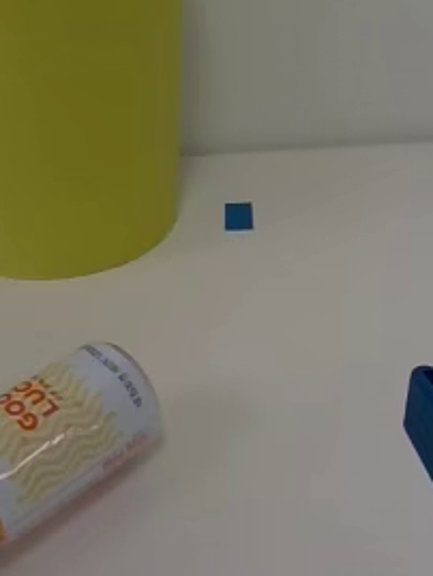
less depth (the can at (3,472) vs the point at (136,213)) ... can at (3,472)
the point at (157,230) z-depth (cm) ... 55
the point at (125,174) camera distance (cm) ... 50
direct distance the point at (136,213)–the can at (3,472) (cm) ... 23
